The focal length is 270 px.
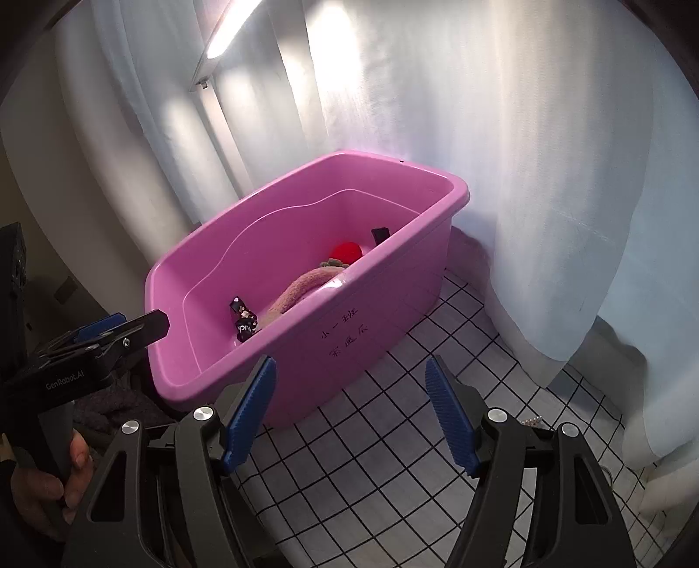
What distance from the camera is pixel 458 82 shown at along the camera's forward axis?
20.4cm

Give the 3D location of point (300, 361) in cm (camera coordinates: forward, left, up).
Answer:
(23.0, 4.5, -5.6)

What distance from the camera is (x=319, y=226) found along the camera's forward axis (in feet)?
1.442

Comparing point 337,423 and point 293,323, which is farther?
point 337,423

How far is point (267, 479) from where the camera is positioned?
272mm

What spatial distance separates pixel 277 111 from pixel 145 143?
0.915 ft

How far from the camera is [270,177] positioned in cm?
49.4

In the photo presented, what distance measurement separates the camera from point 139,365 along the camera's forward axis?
903mm

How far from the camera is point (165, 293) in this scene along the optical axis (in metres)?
0.289

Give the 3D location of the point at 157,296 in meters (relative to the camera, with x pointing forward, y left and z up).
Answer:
(0.262, 0.232, 0.002)

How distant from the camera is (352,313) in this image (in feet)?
0.778

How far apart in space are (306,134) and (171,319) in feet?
1.200

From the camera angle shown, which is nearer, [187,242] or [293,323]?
[293,323]

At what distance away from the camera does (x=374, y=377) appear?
338mm

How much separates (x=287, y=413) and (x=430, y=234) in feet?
0.819

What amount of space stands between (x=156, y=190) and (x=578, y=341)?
0.716 meters

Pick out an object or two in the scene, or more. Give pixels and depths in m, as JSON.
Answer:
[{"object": "white grid-patterned bench", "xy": [392, 436], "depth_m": 0.283}]

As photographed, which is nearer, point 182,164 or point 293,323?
point 293,323
